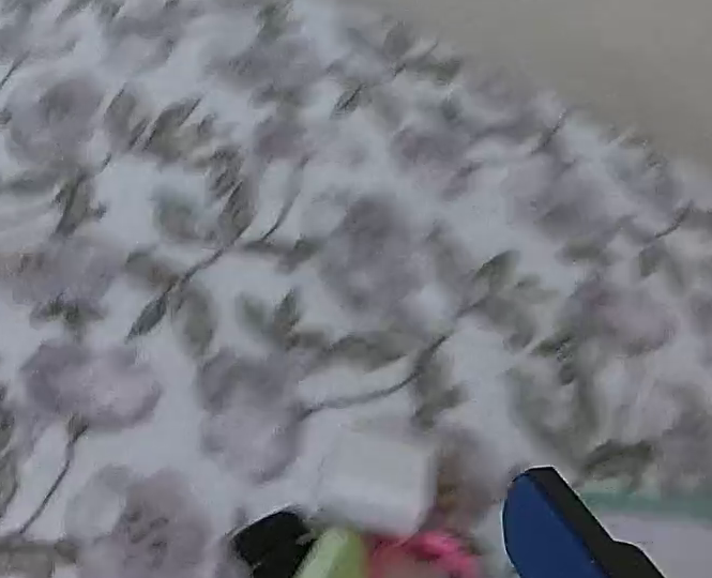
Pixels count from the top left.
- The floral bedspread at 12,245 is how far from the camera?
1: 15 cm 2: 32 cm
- 2
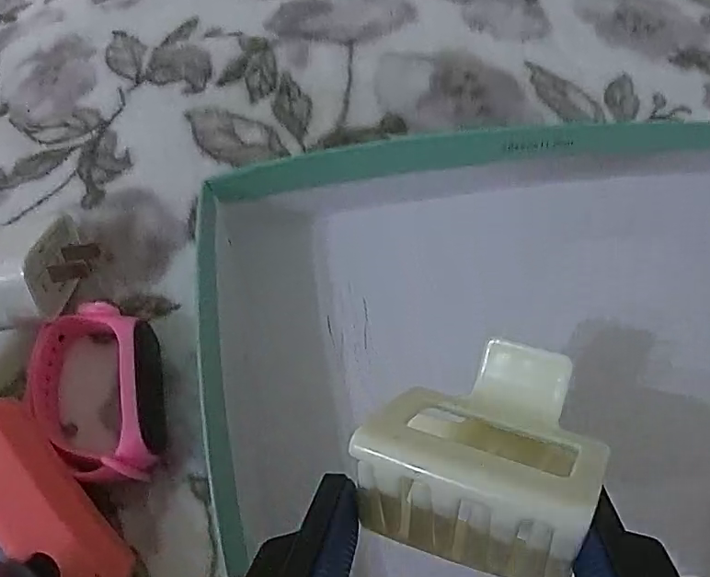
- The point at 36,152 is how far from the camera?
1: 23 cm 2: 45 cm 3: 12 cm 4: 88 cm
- 1
